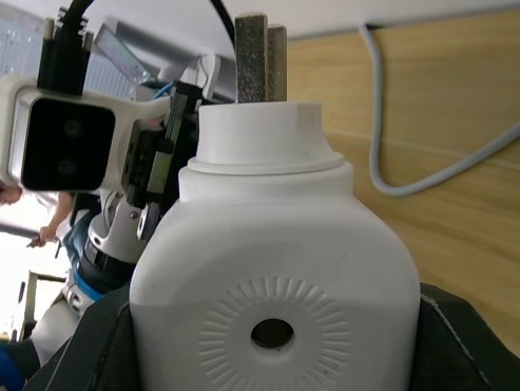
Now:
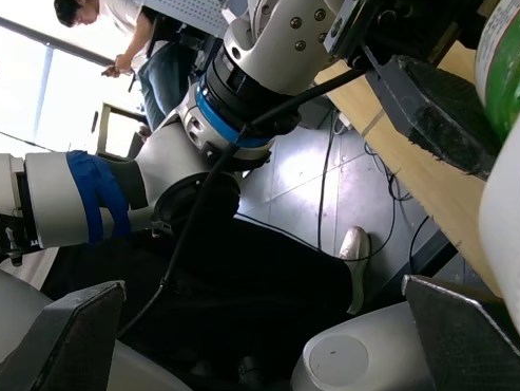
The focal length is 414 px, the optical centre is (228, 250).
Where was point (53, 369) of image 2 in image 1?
on the gripper
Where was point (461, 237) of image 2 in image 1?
hidden
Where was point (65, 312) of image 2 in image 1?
on the gripper
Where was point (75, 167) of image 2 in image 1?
out of view
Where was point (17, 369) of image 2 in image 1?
on the gripper
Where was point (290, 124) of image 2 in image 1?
moved
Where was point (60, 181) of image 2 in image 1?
out of view
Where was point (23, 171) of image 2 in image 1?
out of view
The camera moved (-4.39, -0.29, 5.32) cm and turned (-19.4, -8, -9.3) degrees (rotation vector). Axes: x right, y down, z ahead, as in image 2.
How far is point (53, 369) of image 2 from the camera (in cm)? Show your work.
Same point in image 1: it moves with the camera, so can't triangulate
Depth by eye: about 6.6 cm
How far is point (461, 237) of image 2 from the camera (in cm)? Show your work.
Same point in image 1: hidden, so can't triangulate
Depth by eye: about 31.2 cm
